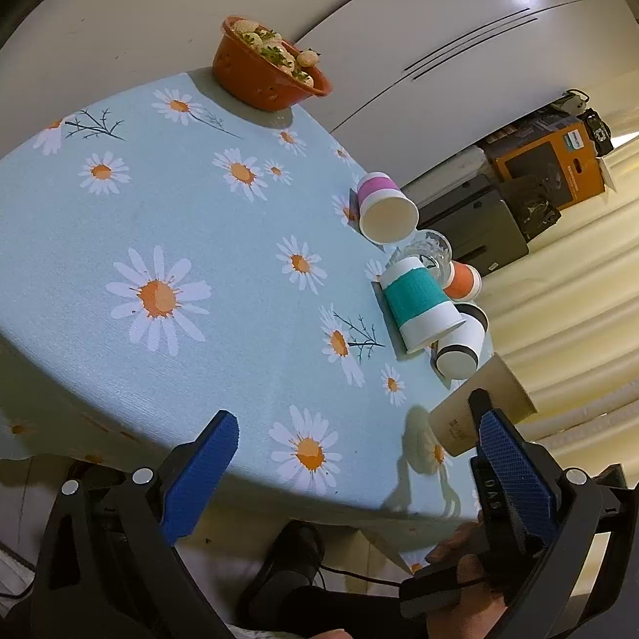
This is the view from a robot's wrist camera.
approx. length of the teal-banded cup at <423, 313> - 0.095 m
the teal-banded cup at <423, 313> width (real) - 0.059 m
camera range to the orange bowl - 0.237 m
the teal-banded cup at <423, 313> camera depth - 0.306 m
